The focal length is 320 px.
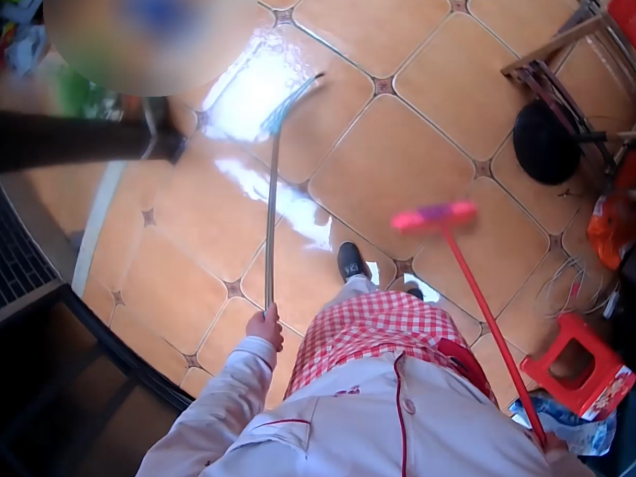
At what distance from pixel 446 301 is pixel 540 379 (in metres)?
0.671

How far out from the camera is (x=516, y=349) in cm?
124.9

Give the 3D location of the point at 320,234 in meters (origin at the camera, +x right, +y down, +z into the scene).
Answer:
(0.011, -0.015, 1.269)

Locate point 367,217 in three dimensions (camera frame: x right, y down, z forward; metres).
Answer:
(0.185, -0.080, 1.200)

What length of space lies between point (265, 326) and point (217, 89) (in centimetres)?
109.4

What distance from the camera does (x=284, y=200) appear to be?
132.4 centimetres

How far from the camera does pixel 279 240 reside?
1.290 m

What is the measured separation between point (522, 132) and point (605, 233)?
59.3 centimetres

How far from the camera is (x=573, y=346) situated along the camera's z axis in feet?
3.849

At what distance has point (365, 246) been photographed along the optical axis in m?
1.220

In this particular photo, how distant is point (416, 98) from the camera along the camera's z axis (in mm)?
1099

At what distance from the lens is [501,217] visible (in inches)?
45.04

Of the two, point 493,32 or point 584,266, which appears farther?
point 584,266

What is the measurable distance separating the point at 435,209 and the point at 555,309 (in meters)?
0.817

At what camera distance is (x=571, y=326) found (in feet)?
3.667

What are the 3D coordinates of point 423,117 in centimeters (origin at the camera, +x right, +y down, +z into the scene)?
(37.3, -44.4, 107.5)

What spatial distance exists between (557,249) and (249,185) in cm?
136.6

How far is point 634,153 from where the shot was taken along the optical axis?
0.873m

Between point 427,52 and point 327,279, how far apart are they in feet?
3.197
